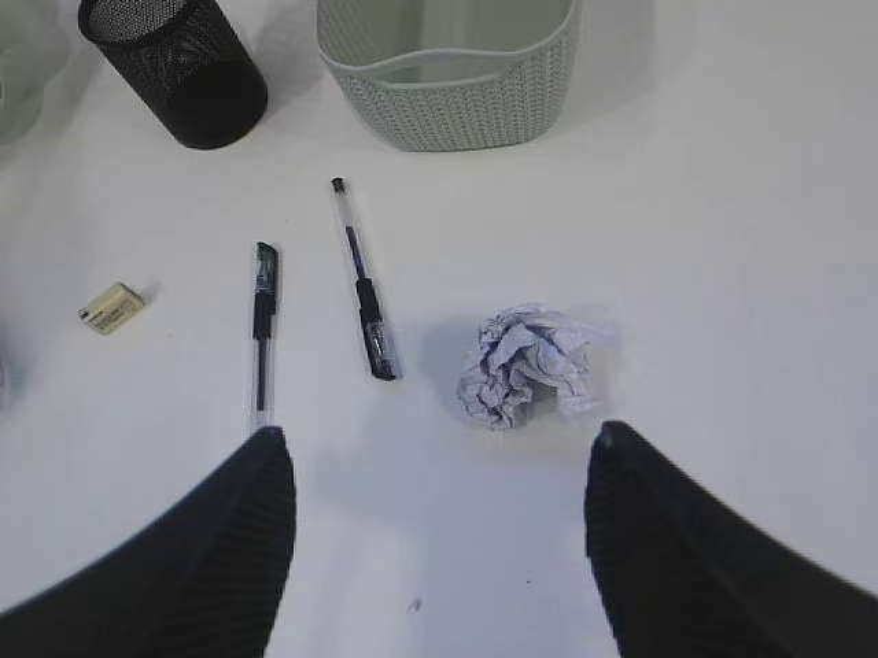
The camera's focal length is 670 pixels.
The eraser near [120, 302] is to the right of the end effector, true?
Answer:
No
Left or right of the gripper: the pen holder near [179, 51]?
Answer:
Left
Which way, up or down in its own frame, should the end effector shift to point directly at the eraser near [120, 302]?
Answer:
Down
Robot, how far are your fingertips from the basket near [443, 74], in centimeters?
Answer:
28.5 centimeters
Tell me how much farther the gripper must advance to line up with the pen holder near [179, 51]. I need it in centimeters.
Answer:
35.2 centimeters
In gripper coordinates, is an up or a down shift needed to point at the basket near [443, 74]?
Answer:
Up
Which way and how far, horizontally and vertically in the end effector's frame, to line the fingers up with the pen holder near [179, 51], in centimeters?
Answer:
Left by 15.2 centimeters; up by 4.1 centimeters
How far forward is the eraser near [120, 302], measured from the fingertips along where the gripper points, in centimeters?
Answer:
29.7 centimeters
